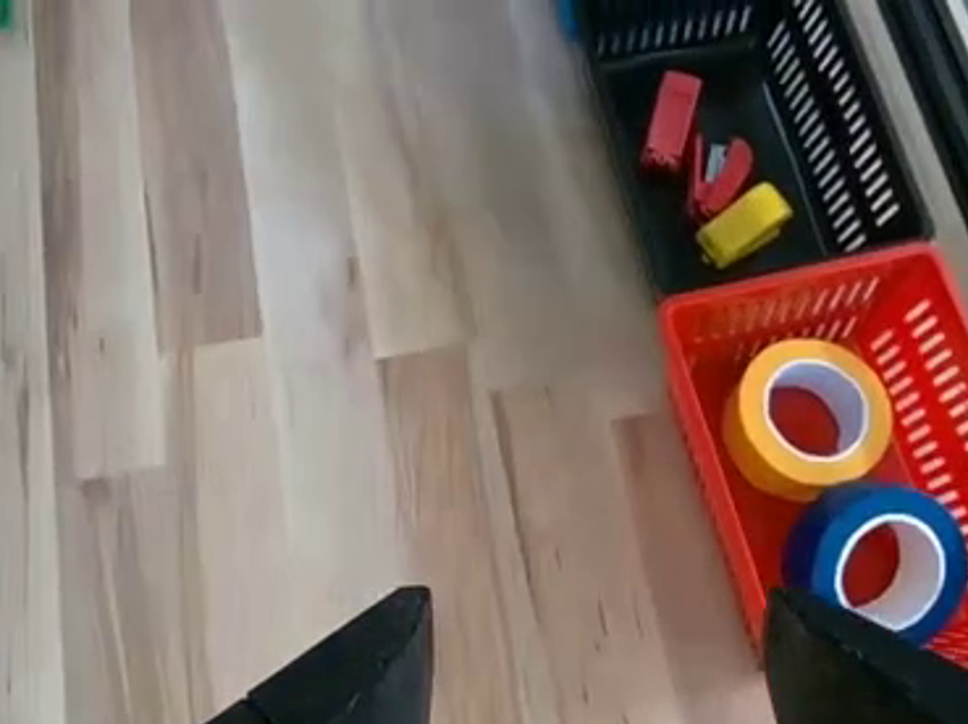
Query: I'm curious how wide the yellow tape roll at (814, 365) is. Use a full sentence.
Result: The yellow tape roll at (814, 365) has a width of 2.5 inches.
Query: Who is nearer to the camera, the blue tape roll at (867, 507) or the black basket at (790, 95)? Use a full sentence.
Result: Of the blue tape roll at (867, 507) and the black basket at (790, 95), the camera is closer to the blue tape roll.
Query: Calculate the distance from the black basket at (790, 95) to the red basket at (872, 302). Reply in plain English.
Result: Straight-line distance, the black basket at (790, 95) to the red basket at (872, 302): 4.6 inches.
